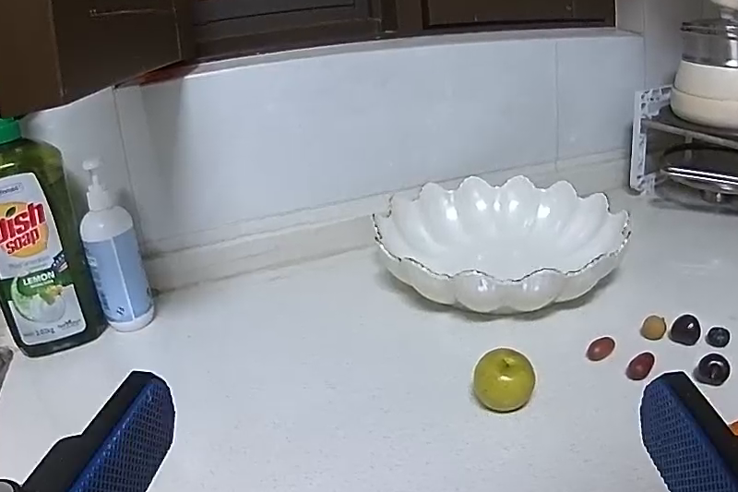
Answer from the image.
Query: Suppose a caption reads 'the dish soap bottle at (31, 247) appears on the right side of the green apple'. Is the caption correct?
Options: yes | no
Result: no
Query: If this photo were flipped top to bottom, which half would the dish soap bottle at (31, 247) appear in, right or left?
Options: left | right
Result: left
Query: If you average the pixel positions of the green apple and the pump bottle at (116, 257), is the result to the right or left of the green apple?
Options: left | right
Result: left
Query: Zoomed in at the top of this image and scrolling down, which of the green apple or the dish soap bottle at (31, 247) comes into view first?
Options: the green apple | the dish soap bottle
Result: the dish soap bottle
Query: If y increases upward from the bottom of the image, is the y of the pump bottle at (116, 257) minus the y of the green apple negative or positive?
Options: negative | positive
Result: positive
